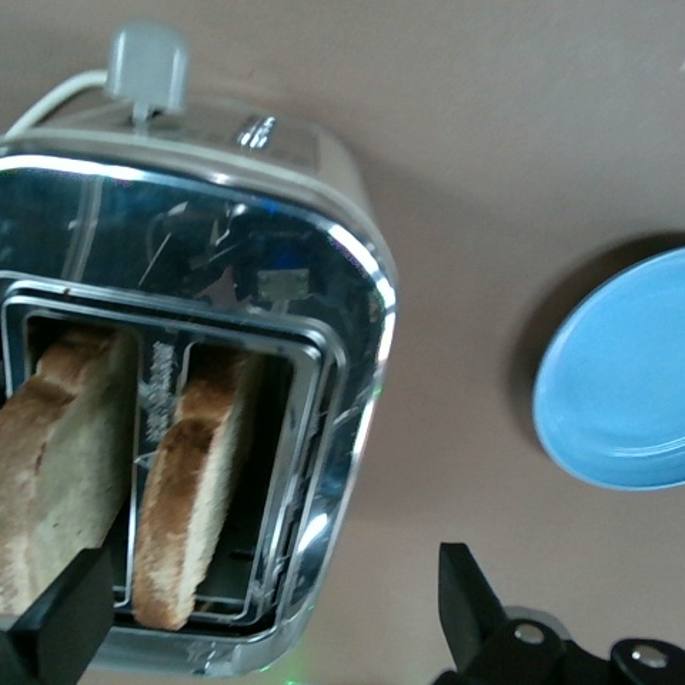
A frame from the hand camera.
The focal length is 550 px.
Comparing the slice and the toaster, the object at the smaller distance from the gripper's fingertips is the slice.
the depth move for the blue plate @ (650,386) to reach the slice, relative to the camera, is closer
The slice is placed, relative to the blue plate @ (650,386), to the left in this shot.
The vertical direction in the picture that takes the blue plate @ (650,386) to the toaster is up.
